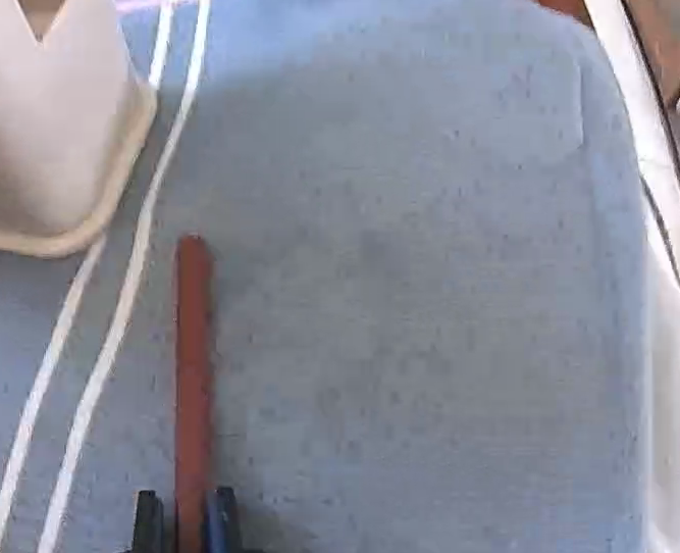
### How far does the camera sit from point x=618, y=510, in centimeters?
11.4 cm

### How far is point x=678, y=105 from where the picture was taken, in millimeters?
759 mm

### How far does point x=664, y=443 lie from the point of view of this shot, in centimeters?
12.4 cm

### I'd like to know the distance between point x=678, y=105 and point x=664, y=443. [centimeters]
80.2 cm

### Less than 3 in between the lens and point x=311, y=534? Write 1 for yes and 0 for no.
0

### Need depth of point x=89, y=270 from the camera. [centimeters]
13.6 cm

